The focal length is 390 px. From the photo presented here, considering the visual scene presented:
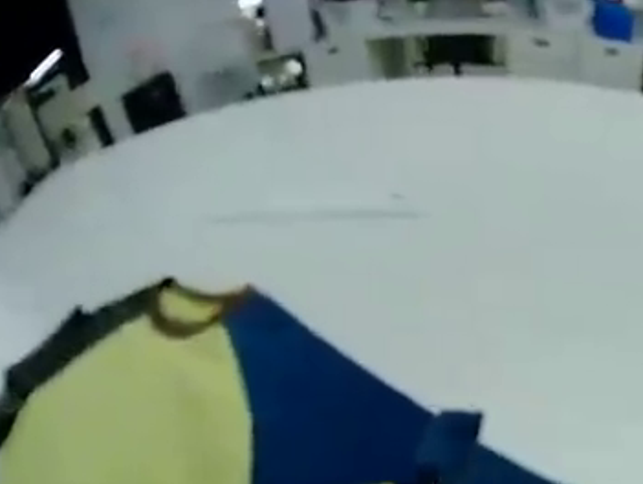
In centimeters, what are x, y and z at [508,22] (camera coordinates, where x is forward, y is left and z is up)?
(197.9, -108.0, 147.6)

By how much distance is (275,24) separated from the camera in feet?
7.123

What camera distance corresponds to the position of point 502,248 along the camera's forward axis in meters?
0.320

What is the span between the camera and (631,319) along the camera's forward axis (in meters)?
0.218

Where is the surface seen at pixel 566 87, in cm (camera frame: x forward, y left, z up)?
(70.0, -52.7, 38.5)

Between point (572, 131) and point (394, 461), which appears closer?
point (394, 461)

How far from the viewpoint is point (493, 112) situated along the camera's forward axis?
60.8cm

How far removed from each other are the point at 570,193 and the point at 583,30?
6.756 ft

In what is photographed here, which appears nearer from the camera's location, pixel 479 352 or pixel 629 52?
pixel 479 352

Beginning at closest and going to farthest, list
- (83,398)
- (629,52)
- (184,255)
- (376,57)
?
(83,398)
(184,255)
(629,52)
(376,57)

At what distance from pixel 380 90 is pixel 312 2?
1725 mm

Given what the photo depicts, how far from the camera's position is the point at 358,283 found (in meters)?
0.333

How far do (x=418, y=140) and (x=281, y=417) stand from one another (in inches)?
17.93

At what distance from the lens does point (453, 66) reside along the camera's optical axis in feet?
9.138

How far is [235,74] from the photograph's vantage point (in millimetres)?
2707

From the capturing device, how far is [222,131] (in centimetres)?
90.2

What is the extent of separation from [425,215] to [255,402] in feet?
0.822
